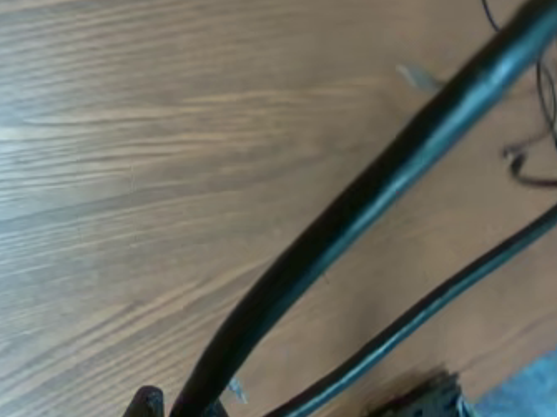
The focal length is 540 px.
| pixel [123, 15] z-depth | 45.6 centimeters |
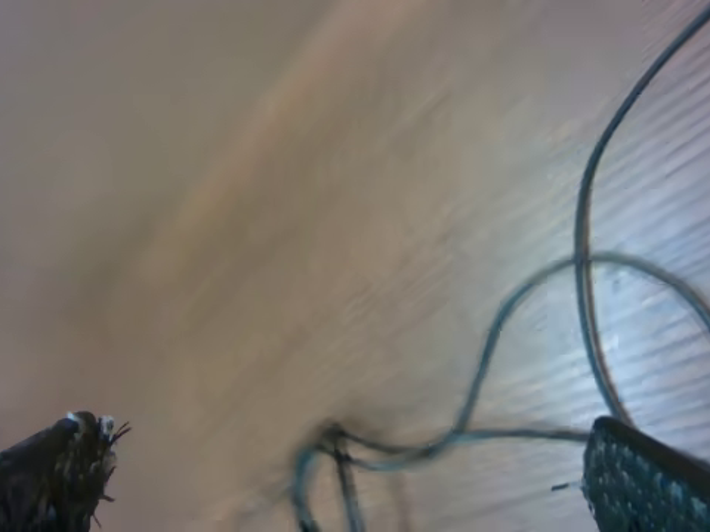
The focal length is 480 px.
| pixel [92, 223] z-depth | 62.5 centimeters |
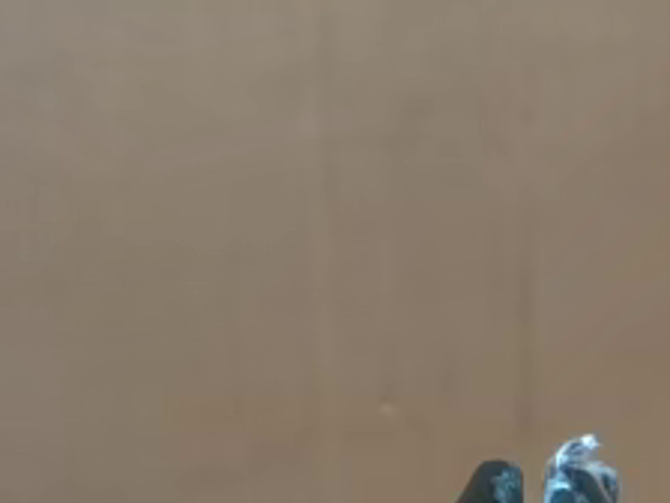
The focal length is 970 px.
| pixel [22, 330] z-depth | 59.7 centimeters |
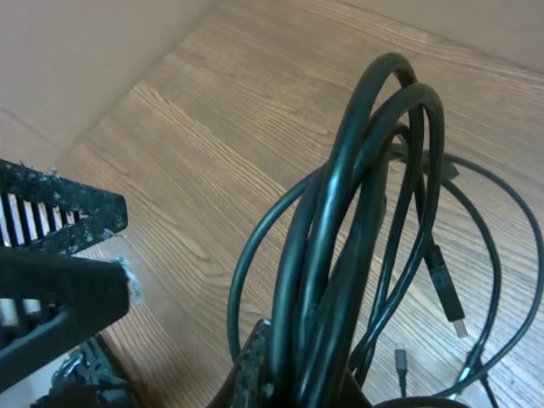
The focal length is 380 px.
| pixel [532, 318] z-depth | 41.4 centimeters |
